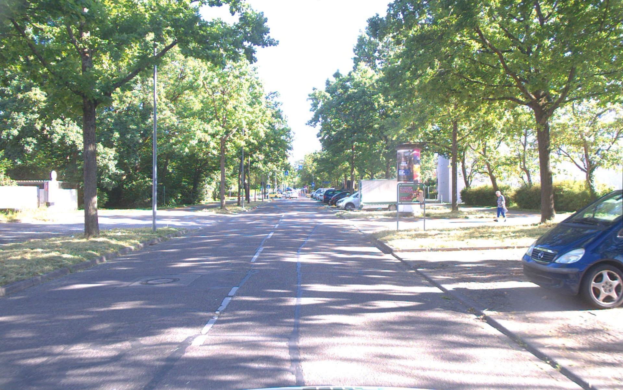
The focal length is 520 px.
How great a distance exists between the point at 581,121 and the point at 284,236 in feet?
70.3

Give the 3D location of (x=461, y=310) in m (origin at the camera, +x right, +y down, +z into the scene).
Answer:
(1.99, 1.55, 7.19)

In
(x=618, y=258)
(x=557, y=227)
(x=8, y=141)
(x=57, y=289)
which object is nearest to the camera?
(x=618, y=258)

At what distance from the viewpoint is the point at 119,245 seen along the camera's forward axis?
14.9 metres

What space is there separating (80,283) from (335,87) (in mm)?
40673

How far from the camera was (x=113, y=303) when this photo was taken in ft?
25.8

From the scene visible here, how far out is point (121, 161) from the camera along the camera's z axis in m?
42.5

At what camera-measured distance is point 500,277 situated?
965 centimetres

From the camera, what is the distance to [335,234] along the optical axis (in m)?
19.4

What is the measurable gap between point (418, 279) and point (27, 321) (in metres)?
6.39

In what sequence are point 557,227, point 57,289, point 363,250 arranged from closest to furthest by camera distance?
point 557,227 < point 57,289 < point 363,250

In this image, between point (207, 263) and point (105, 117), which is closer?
point (207, 263)

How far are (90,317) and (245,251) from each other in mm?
7231

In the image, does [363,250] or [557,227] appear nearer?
[557,227]

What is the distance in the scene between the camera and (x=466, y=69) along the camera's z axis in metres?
22.3

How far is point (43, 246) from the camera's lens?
14051mm

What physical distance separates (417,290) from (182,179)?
62161 millimetres

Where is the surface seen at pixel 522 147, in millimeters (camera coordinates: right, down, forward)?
(14966, -3110, 38148)

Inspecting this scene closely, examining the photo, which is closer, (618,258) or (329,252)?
(618,258)

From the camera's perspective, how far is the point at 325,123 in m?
46.2

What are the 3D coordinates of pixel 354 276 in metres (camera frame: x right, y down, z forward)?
(0.72, 1.52, 9.96)

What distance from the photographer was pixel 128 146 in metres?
42.8

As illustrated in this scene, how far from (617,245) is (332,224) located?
59.7 feet
